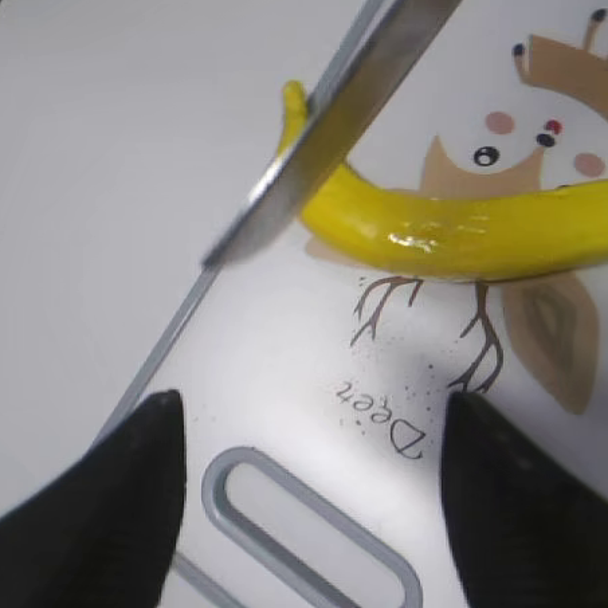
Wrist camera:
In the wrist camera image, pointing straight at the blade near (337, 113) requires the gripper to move up.
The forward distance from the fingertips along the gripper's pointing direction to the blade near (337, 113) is 23 centimetres.
